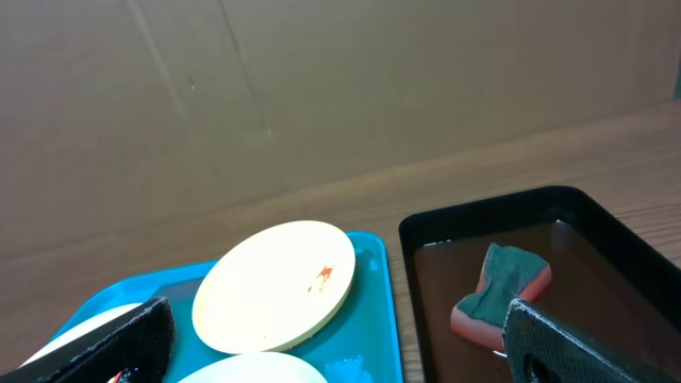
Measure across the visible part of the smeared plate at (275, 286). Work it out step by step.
Actual size: about 18.0 cm
Edge pixels: (197, 334), (351, 246)
Size in the image = sqrt((351 - 197)^2 + (334 - 246)^2) = 177 px
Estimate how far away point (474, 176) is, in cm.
51.7
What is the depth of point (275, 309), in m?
0.366
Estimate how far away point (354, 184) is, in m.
0.606
